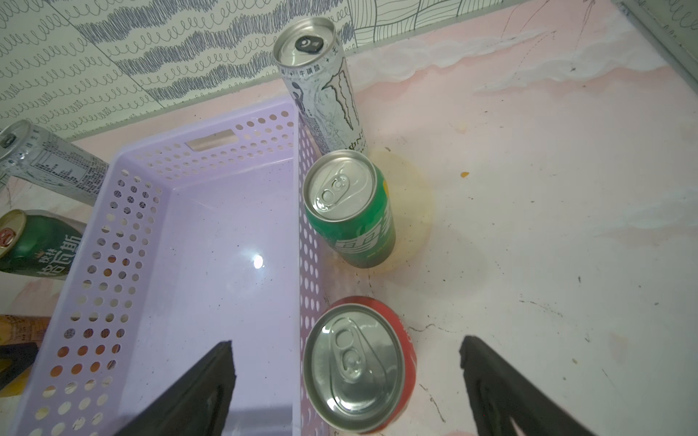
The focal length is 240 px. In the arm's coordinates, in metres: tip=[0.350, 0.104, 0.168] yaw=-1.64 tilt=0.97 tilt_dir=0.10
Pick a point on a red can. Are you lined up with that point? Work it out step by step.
Red can: at (359, 366)
Going straight down, the gripper lands at: (364, 352)
Gap right in the image: about -0.003 m
Gap up in the image: about -0.005 m
Image right, in the arm's axes = (cos(yaw), sin(yaw)) = (cos(-1.64), sin(-1.64)) = (-0.069, -0.998)
Image up, in the arm's axes = (-sin(yaw), cos(yaw)) = (0.998, -0.069)
Move = gap right * image right + gap up * image up = -0.003 * (-0.069, -0.998) + (-0.005) * (0.998, -0.069) = (-0.005, 0.003) m
Target = tip + move = (0.350, 0.104) + (-0.005, 0.003) = (0.345, 0.107) m
Length of the move = sqrt((-0.005)^2 + 0.003^2) = 0.006 m
Lined up (within 0.02 m)? 0.006 < 0.02, so yes
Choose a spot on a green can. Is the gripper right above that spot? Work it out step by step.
Green can: at (349, 212)
Going straight down, the gripper lands at: (364, 352)
Gap right in the image: about -0.007 m
Gap up in the image: about 0.078 m
Image right, in the arm's axes = (cos(yaw), sin(yaw)) = (cos(-1.64), sin(-1.64)) = (-0.069, -0.998)
Image up, in the arm's axes = (-sin(yaw), cos(yaw)) = (0.998, -0.069)
Move = gap right * image right + gap up * image up = -0.007 * (-0.069, -0.998) + 0.078 * (0.998, -0.069) = (0.078, 0.002) m
Target = tip + move = (0.350, 0.104) + (0.078, 0.002) = (0.428, 0.106) m
Length of the move = sqrt(0.078^2 + 0.002^2) = 0.078 m
Lined up (within 0.02 m)? 0.078 >= 0.02, so no
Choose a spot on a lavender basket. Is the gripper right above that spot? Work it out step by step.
Lavender basket: at (113, 264)
Going straight down, the gripper lands at: (364, 352)
Gap right in the image: about -0.305 m
Gap up in the image: about 0.082 m
Image right, in the arm's axes = (cos(yaw), sin(yaw)) = (cos(-1.64), sin(-1.64)) = (-0.069, -0.998)
Image up, in the arm's axes = (-sin(yaw), cos(yaw)) = (0.998, -0.069)
Move = gap right * image right + gap up * image up = -0.305 * (-0.069, -0.998) + 0.082 * (0.998, -0.069) = (0.103, 0.299) m
Target = tip + move = (0.350, 0.104) + (0.103, 0.299) = (0.453, 0.403) m
Length of the move = sqrt(0.103^2 + 0.299^2) = 0.316 m
Lined up (within 0.02 m)? 0.316 >= 0.02, so no
